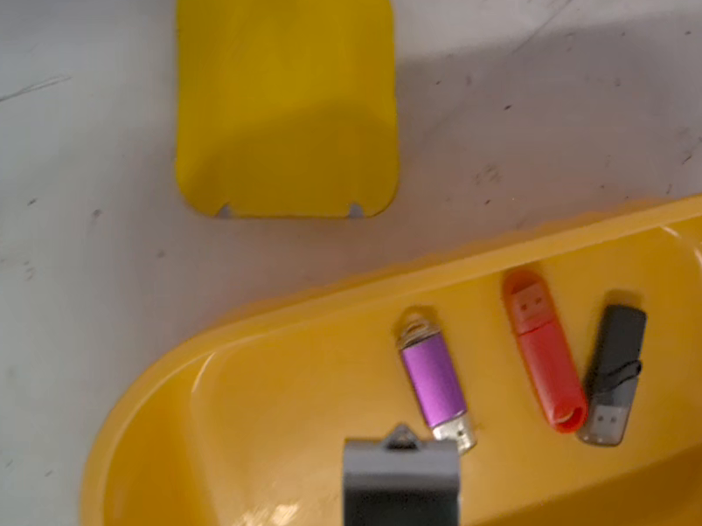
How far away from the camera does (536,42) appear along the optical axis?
0.210 metres

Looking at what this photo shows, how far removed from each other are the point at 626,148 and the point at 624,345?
74 millimetres

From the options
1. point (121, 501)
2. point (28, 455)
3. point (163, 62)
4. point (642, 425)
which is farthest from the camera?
point (642, 425)

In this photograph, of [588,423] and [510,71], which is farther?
[588,423]

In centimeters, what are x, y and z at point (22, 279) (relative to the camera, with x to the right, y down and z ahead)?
(-10.8, 0.5, 21.0)

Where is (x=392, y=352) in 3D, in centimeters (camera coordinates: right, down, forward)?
(1.7, 3.2, 22.4)

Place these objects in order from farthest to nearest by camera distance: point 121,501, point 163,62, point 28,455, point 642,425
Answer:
point 642,425
point 28,455
point 163,62
point 121,501

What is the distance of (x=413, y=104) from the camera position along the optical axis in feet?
0.689

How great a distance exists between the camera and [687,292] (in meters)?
0.234

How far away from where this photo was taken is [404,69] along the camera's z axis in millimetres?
207

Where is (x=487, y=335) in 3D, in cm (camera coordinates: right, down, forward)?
(5.4, 2.7, 22.7)

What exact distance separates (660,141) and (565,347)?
8.6 cm

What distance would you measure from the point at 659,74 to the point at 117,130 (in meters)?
0.199

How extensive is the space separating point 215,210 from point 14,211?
0.069m

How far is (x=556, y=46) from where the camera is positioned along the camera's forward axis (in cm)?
21.1

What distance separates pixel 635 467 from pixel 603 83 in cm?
15.4

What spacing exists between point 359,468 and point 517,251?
0.091m

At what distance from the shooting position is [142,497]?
0.188 meters

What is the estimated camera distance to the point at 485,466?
238mm

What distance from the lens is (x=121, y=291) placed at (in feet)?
0.701

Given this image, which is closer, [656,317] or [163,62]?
[163,62]

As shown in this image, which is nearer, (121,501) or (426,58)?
(121,501)

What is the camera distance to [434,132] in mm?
213
